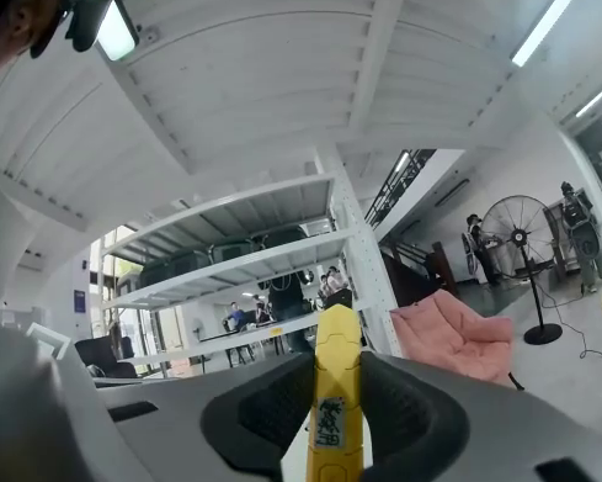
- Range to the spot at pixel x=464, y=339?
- 1.00 m
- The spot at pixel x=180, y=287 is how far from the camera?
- 1.29 m
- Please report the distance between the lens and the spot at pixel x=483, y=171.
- 2.94 m
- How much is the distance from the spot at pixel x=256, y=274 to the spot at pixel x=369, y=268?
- 0.93 m
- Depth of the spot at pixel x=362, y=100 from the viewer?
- 1.68 m
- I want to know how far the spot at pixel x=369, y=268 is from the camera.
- 1.10 m
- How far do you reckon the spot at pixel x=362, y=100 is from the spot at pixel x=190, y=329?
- 8.32 m
